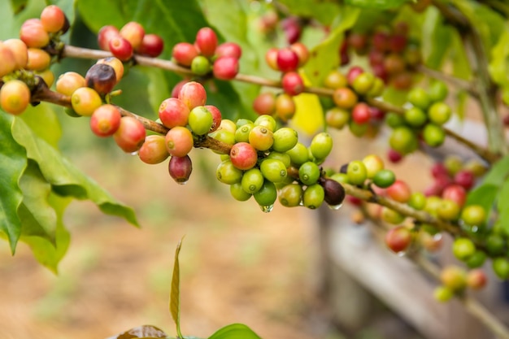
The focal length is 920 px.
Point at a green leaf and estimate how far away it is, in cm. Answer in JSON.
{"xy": [67, 174], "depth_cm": 43.4}
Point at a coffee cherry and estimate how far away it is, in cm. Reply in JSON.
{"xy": [129, 134], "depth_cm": 35.1}
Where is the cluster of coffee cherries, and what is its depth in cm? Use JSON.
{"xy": [276, 165], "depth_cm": 37.0}
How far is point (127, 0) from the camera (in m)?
0.502
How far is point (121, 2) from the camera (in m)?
0.502
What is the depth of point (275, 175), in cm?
37.0
